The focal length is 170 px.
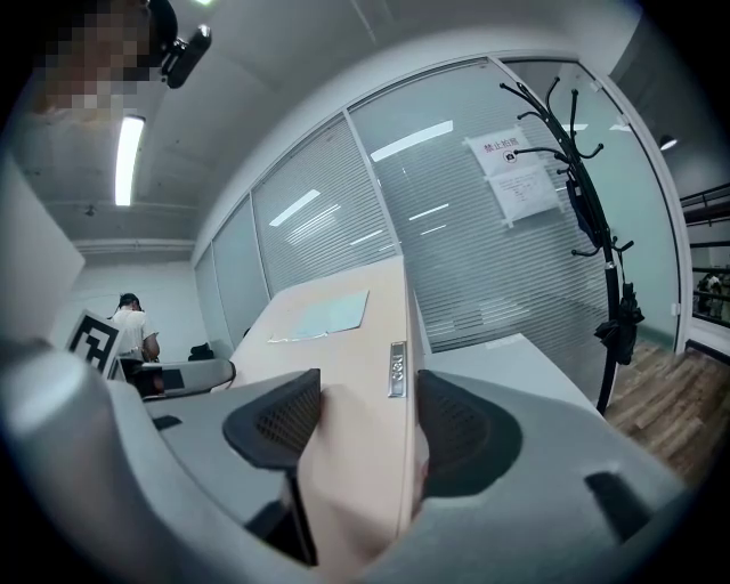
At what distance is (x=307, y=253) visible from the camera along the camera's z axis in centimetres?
107.4

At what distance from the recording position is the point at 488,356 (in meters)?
0.566

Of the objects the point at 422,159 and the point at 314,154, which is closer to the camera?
the point at 422,159

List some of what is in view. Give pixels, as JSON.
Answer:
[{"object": "coat stand", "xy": [585, 216]}]

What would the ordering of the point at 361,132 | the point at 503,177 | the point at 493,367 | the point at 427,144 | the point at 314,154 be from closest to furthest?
the point at 493,367 < the point at 503,177 < the point at 427,144 < the point at 361,132 < the point at 314,154

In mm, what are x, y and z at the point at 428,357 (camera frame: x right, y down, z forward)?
(296, 343, 764)

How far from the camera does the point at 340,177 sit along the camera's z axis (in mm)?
927

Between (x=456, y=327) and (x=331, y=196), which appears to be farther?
(x=331, y=196)

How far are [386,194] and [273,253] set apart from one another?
943 millimetres

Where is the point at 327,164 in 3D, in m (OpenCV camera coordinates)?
(-0.250, -0.784, 0.957)

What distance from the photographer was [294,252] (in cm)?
112.1

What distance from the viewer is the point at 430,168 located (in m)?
0.718

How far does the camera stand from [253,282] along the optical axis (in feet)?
4.491

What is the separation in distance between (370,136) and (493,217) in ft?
2.670

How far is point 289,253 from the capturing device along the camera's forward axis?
1145 mm

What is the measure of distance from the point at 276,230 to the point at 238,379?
1.298 m

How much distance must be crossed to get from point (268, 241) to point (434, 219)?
3.951ft

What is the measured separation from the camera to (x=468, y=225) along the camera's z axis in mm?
685
